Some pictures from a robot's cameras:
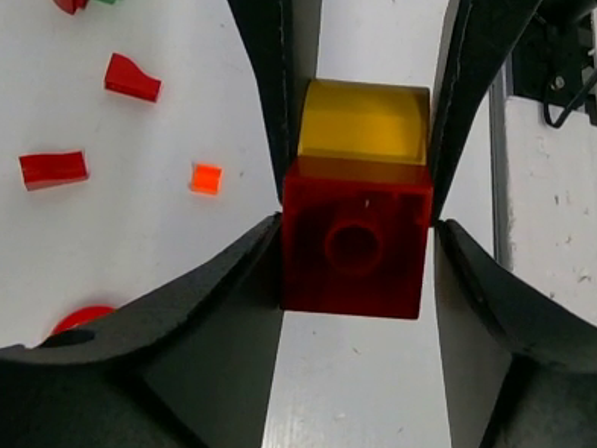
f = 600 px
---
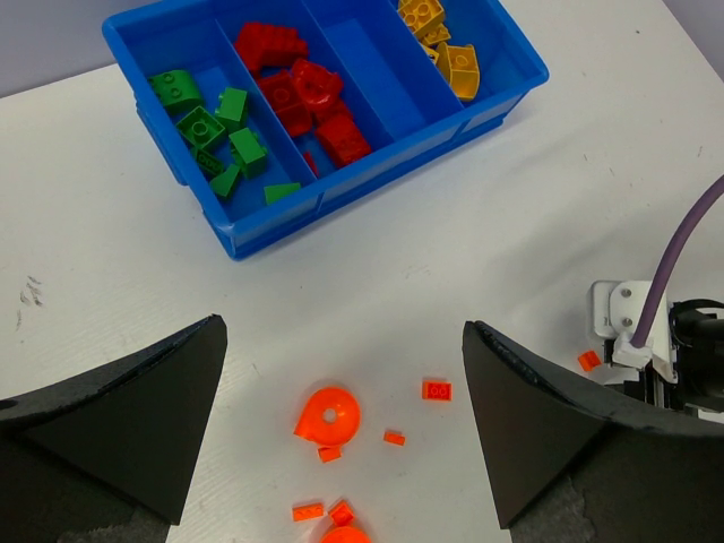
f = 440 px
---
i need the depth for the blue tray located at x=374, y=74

18.7 inches.

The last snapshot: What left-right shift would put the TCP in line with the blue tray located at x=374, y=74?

Right 0.6 inches.

